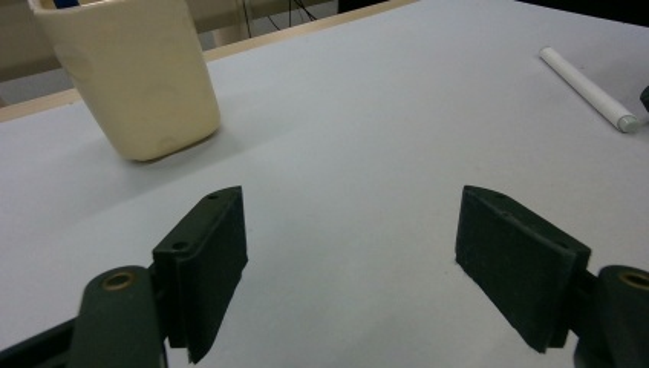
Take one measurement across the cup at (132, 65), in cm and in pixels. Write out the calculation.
True size ≈ 8.1 cm
Edges: (74, 85), (198, 44)
Size in the image = √((198 - 74)² + (85 - 44)²) = 131 px
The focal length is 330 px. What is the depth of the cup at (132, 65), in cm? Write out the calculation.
Depth = focal length × true size / size in the image = 330 × 8.1 / 131 = 20.4 cm
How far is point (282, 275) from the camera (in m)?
0.178
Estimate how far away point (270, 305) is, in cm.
16.5
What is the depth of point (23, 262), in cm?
19.3
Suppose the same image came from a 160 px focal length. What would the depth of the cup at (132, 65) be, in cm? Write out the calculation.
Depth = focal length × true size / size in the image = 160 × 8.1 / 131 = 9.9 cm
